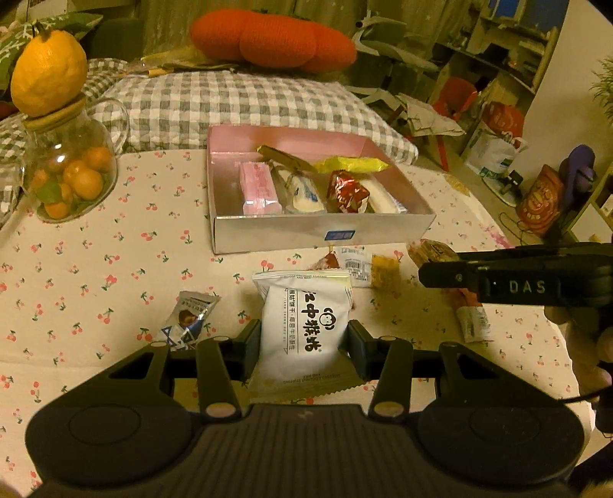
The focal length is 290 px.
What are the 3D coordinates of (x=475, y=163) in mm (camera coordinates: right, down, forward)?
(1082, -606, 1483)

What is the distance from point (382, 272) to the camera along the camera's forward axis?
0.28 metres

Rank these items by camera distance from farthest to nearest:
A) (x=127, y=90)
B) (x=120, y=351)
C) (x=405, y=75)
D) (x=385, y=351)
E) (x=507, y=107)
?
1. (x=405, y=75)
2. (x=507, y=107)
3. (x=127, y=90)
4. (x=120, y=351)
5. (x=385, y=351)

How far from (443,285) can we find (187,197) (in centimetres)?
28.4

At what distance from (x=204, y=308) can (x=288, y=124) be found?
321 millimetres

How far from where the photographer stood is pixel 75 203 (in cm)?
24.9

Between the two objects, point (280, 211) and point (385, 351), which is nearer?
point (385, 351)

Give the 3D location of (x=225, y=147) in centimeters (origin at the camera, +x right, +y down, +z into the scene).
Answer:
(-11.2, -16.1, 37.6)

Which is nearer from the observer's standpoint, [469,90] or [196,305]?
[196,305]

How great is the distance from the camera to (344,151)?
0.44m

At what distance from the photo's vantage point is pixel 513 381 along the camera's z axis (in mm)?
59

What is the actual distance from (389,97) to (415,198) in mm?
1760

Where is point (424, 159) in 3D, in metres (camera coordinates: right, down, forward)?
(0.650, -0.545, 1.373)

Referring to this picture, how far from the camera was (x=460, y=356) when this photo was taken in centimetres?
8.1

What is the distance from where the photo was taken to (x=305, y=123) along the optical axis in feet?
1.36

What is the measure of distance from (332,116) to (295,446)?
1.557 ft

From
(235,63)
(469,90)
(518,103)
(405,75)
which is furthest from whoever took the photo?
(405,75)

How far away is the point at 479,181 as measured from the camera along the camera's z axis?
1.43m

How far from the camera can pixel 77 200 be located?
25.1 cm

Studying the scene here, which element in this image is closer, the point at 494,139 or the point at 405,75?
the point at 494,139

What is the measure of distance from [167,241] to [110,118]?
236 millimetres

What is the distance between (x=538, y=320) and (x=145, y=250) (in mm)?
514

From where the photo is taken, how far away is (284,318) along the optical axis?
0.15 metres
